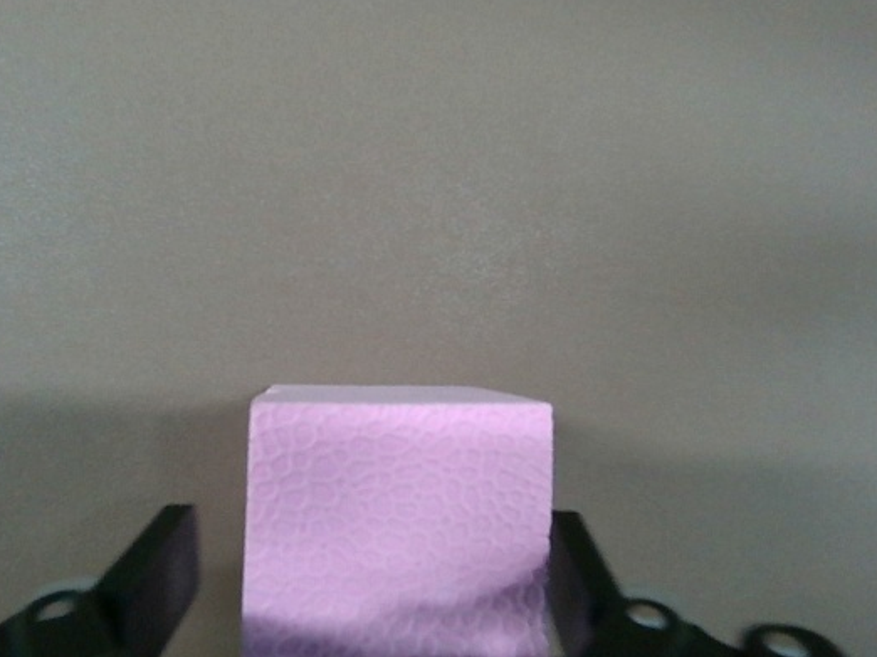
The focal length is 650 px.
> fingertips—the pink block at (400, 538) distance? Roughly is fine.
4 centimeters.
